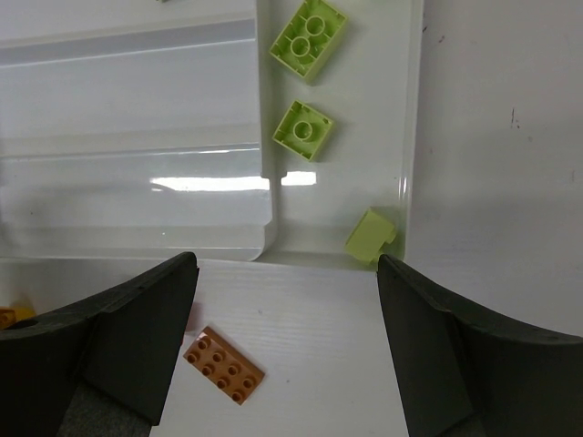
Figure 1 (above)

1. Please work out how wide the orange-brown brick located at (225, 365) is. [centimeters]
3
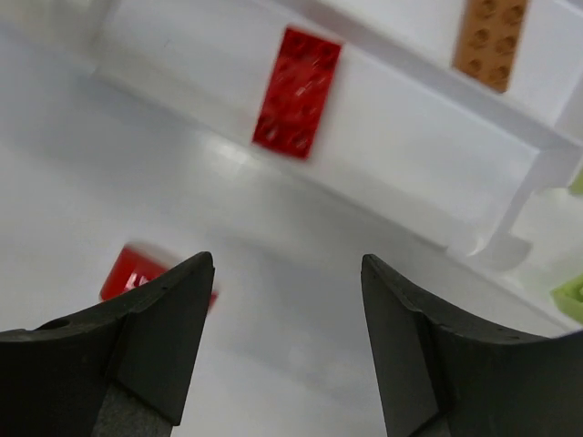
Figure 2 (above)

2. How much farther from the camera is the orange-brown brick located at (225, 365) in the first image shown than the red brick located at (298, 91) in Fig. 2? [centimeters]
11
